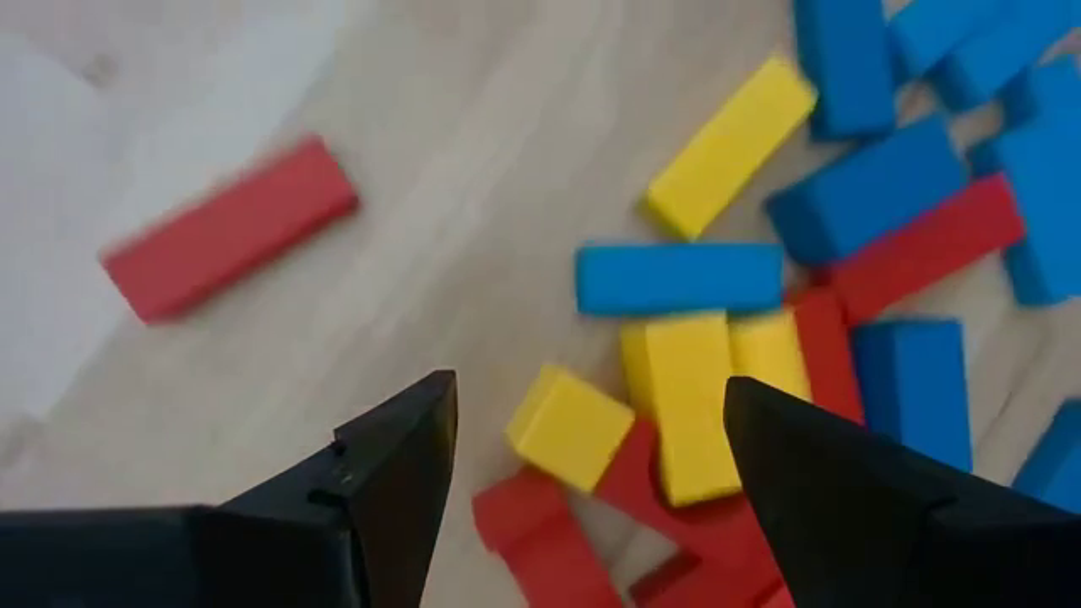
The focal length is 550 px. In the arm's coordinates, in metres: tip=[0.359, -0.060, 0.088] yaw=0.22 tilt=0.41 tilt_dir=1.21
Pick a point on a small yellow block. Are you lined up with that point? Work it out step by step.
Small yellow block: at (573, 428)
Where the gripper would land: (514, 359)
Gap right in the picture ~ 0.014 m
Gap up in the picture ~ -0.019 m
Picture right, in the arm's axes = (cos(yaw), sin(yaw)) = (cos(0.22), sin(0.22)) = (0.976, 0.218)
Picture up, in the arm's axes = (-sin(yaw), cos(yaw)) = (-0.218, 0.976)
Move = gap right * picture right + gap up * picture up = 0.014 * (0.976, 0.218) + (-0.019) * (-0.218, 0.976) = (0.018, -0.015) m
New position = tip + move = (0.359, -0.060) + (0.018, -0.015) = (0.377, -0.075) m
Distance to move = sqrt(0.018**2 + (-0.015)**2) = 0.023 m
Lined up (within 0.02 m)? 0.023 >= 0.02, so no
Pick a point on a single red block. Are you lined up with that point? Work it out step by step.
Single red block: at (228, 228)
Where the gripper would land: (514, 359)
Gap right in the picture ~ -0.092 m
Gap up in the picture ~ 0.044 m
Picture right, in the arm's axes = (cos(yaw), sin(yaw)) = (cos(0.22), sin(0.22)) = (0.976, 0.218)
Picture up, in the arm's axes = (-sin(yaw), cos(yaw)) = (-0.218, 0.976)
Move = gap right * picture right + gap up * picture up = -0.092 * (0.976, 0.218) + 0.044 * (-0.218, 0.976) = (-0.099, 0.023) m
New position = tip + move = (0.359, -0.060) + (-0.099, 0.023) = (0.260, -0.037) m
Distance to move = sqrt((-0.099)**2 + 0.023**2) = 0.102 m
Lined up (within 0.02 m)? 0.102 >= 0.02, so no
